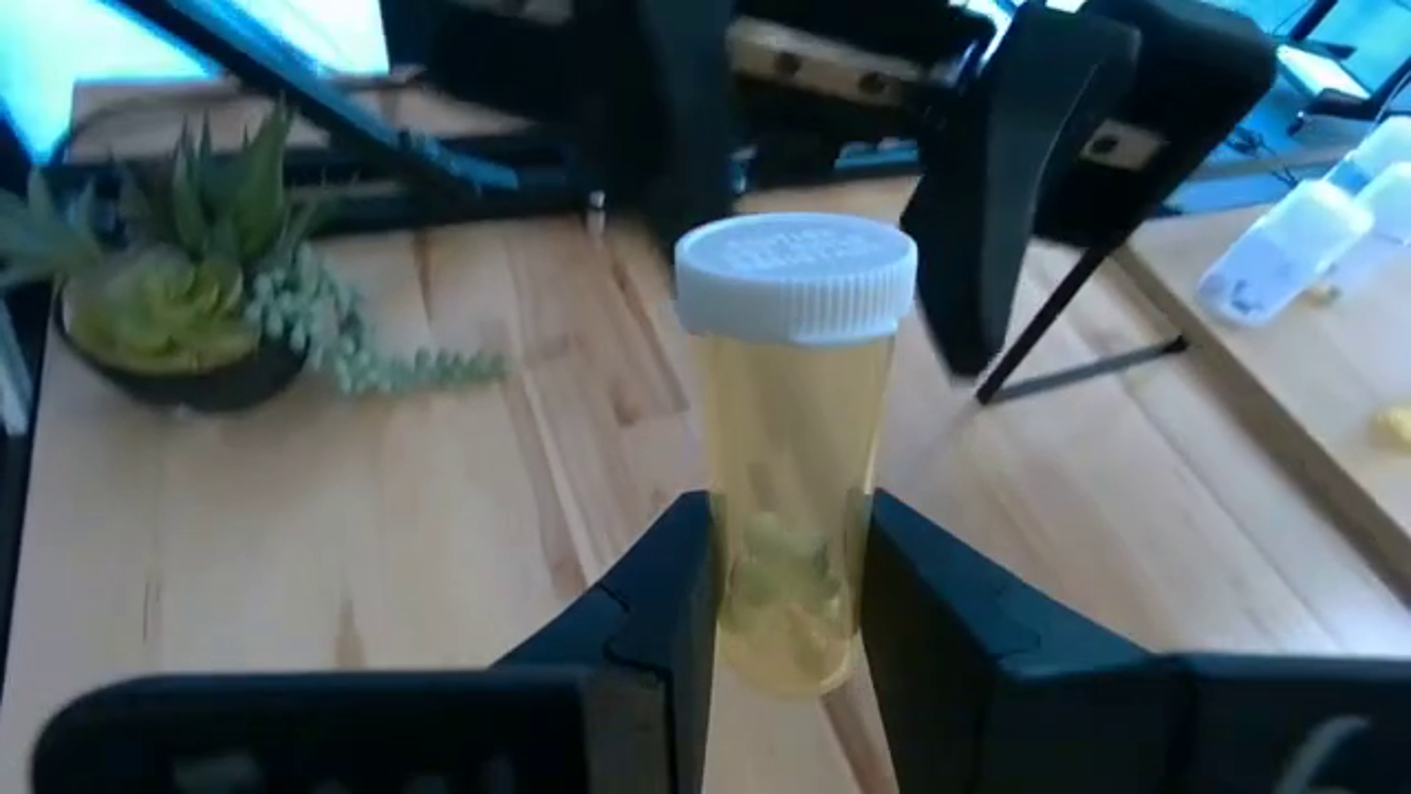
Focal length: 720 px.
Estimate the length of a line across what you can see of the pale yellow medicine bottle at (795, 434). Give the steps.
True size ≈ 6.5 cm
Endpoints: (795, 212), (795, 693)
Size in the image = 693 - 212 = 481 px
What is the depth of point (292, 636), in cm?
30.8
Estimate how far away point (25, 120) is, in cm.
45.2
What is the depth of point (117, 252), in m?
0.316
